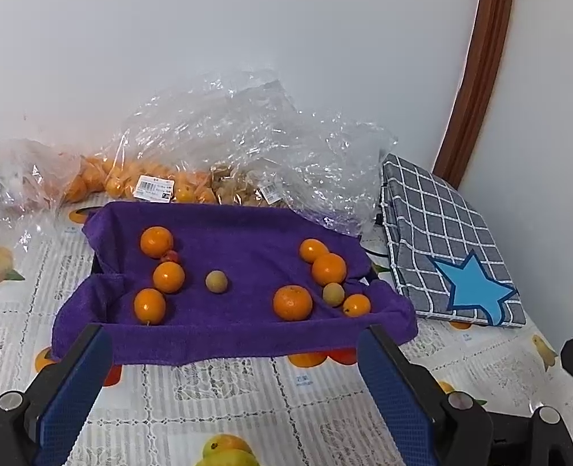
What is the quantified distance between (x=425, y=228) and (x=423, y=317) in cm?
17.8

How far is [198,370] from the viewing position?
0.303 meters

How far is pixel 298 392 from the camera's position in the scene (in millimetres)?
311

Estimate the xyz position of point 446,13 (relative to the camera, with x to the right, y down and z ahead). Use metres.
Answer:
(0.356, -0.454, 0.584)

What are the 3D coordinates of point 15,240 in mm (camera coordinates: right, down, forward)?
(-327, 9, 334)

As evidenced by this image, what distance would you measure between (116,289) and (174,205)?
0.152 m

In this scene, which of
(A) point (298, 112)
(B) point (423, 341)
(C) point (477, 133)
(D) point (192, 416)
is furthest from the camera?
(C) point (477, 133)

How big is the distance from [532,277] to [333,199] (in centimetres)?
45.7

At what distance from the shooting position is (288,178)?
526 millimetres

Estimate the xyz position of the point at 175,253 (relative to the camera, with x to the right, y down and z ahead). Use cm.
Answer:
(-12.8, 2.4, 39.4)

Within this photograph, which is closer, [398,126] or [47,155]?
[47,155]

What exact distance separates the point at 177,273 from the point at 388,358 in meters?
0.299

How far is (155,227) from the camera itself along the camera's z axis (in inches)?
15.74

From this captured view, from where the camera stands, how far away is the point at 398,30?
0.583m

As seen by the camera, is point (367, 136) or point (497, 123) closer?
point (367, 136)

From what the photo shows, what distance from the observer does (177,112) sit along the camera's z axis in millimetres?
502

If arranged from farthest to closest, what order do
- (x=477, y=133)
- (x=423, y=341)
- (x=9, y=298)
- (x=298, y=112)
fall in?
1. (x=477, y=133)
2. (x=298, y=112)
3. (x=423, y=341)
4. (x=9, y=298)

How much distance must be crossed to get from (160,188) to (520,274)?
703mm

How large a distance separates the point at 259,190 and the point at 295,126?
111 mm

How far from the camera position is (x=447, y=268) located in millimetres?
506

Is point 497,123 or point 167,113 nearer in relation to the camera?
point 167,113

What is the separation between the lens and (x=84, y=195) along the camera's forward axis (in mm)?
466

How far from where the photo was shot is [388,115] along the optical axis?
0.688 metres
